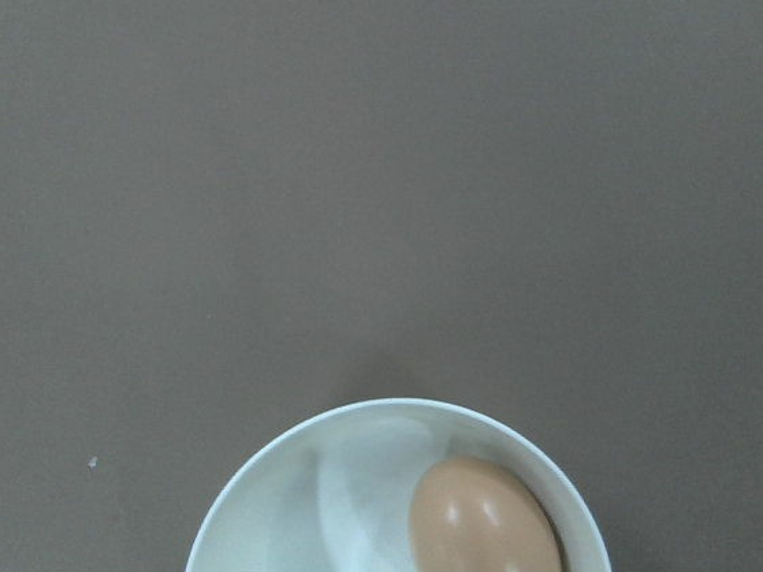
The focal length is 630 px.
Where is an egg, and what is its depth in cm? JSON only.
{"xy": [484, 548], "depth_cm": 18.6}
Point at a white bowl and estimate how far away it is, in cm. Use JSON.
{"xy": [305, 527], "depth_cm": 21.5}
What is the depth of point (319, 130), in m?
0.237
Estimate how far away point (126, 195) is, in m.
0.233
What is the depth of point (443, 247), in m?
0.235
